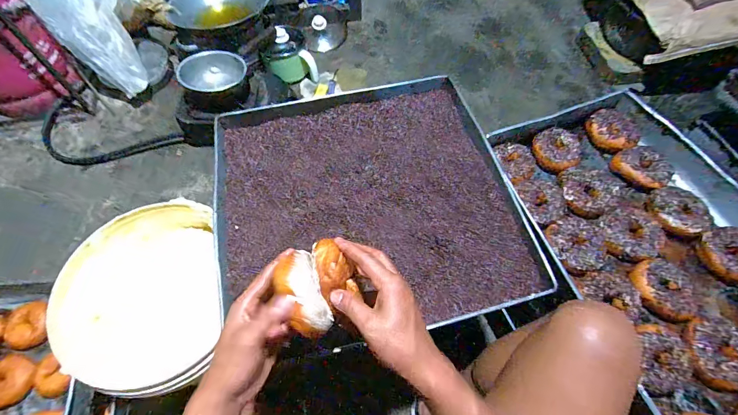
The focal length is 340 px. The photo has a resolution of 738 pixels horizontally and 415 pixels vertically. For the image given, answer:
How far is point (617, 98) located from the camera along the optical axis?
74.4 centimetres

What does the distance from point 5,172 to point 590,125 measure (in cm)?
171.4

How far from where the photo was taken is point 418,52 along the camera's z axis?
1591mm

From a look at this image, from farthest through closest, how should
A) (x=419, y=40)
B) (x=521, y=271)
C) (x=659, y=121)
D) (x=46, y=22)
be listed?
(x=419, y=40)
(x=46, y=22)
(x=659, y=121)
(x=521, y=271)

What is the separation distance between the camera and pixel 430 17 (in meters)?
1.67

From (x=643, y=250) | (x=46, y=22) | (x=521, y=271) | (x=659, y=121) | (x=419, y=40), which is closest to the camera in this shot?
(x=521, y=271)

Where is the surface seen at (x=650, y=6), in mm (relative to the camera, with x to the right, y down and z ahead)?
(1134, -813, 1382)

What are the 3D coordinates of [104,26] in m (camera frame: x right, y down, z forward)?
(-0.838, -0.574, 1.085)

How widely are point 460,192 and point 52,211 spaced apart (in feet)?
4.12

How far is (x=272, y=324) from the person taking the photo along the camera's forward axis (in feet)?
1.09

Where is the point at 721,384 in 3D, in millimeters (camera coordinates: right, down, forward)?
(529, 267, 515)

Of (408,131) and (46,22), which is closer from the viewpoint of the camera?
(408,131)

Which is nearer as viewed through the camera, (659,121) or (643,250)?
(643,250)

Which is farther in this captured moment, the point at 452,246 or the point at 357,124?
the point at 357,124

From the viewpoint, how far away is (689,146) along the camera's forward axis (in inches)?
27.40

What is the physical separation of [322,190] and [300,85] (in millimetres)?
849

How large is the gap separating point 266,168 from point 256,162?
2.3cm

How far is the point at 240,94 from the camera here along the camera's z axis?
119.2cm

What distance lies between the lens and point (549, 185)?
657 mm

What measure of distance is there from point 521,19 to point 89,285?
1.96 meters

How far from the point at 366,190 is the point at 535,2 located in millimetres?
1681

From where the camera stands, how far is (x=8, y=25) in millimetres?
1008

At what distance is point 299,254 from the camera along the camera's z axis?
1.245 ft
